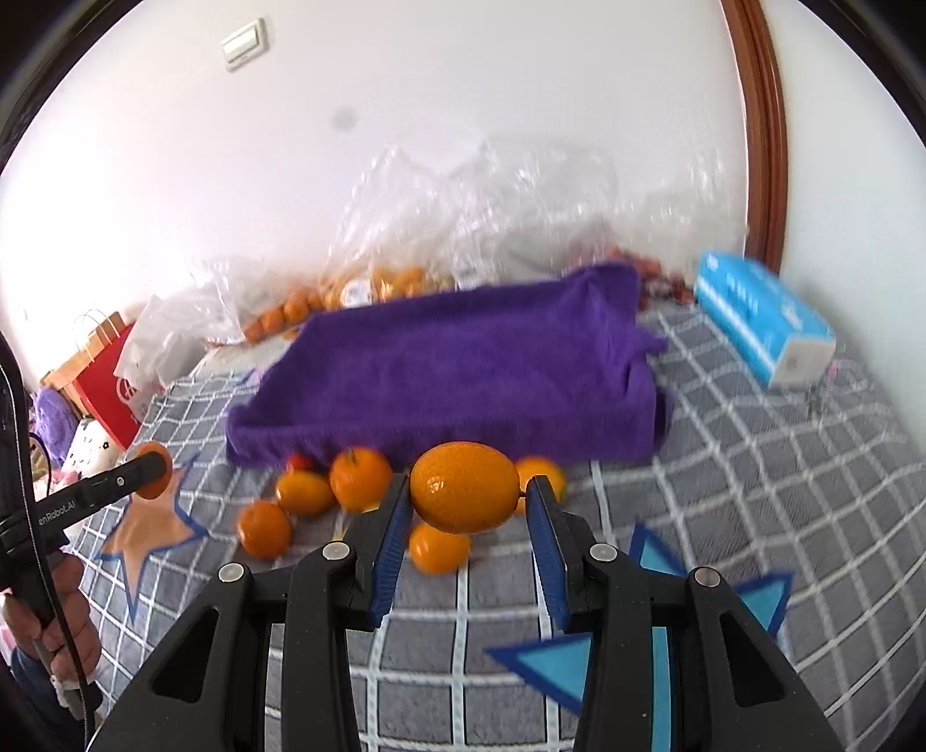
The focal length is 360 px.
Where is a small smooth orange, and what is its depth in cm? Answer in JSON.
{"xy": [464, 484], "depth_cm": 10.2}
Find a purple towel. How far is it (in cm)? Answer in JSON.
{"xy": [541, 369], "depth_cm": 29.7}
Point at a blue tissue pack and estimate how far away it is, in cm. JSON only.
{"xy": [770, 322], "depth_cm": 21.4}
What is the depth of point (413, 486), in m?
0.105
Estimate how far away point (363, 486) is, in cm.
20.8
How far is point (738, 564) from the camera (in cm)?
13.7
